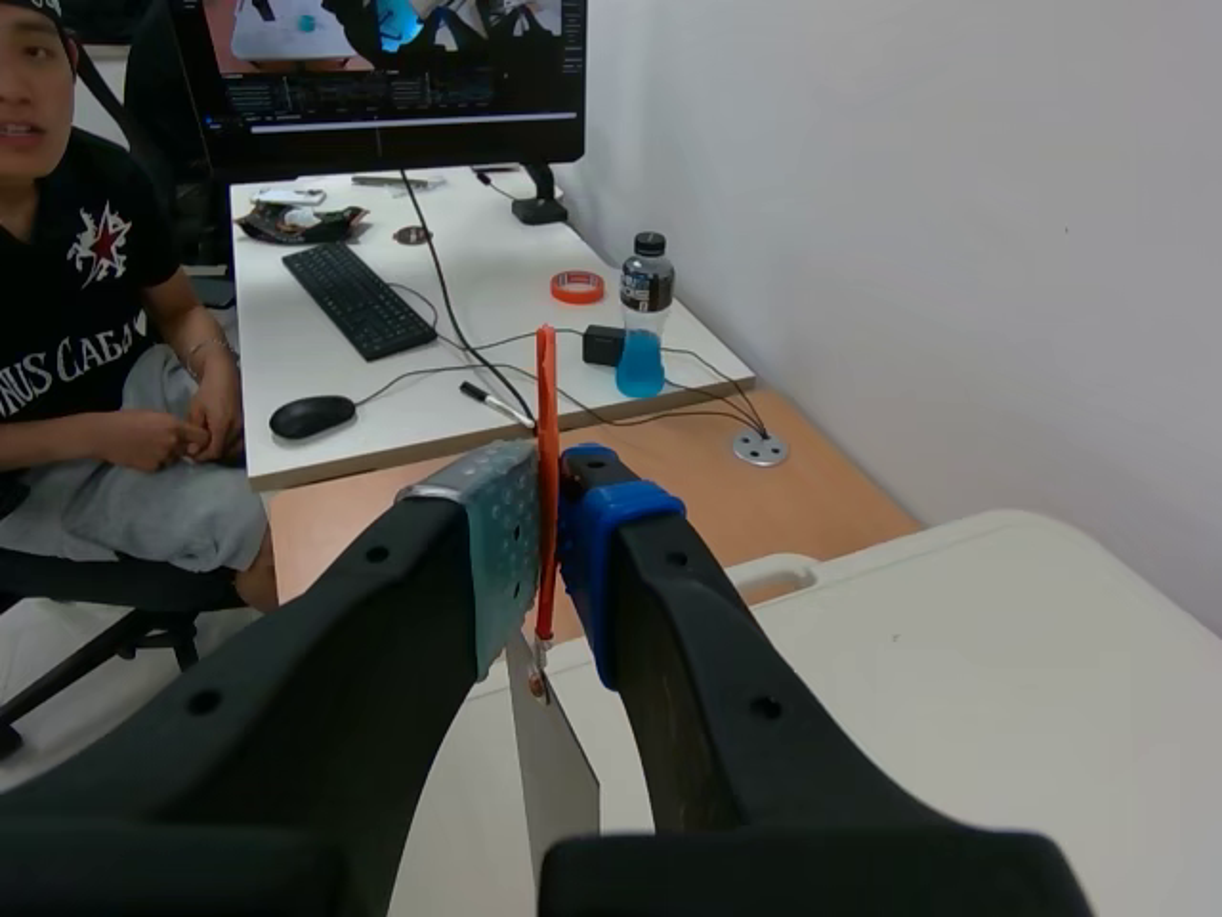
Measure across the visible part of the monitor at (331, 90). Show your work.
Physical span ≈ 58.3 cm
Opposite edges: (191, 90), (585, 90)
Span in the image = 585 - 191 = 394 px
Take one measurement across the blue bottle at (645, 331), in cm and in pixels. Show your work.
Physical span ≈ 21.9 cm
Opposite edges: (643, 397), (650, 234)
Span in the image = √((650 - 643)² + (397 - 234)²) = 163 px
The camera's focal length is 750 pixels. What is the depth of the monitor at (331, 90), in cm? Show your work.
Depth = focal length · physical span / span in the image = 750 · 58.3 / 394 = 111.0 cm
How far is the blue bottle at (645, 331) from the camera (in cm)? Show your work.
Depth = focal length · physical span / span in the image = 750 · 21.9 / 163 = 100.8 cm
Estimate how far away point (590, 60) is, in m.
1.372
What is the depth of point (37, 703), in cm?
127.5
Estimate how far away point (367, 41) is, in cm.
108.5
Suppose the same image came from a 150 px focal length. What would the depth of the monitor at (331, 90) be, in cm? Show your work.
Depth = focal length · physical span / span in the image = 150 · 58.3 / 394 = 22.2 cm
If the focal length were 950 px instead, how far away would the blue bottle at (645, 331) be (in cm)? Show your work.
Depth = focal length · physical span / span in the image = 950 · 21.9 / 163 = 127.6 cm
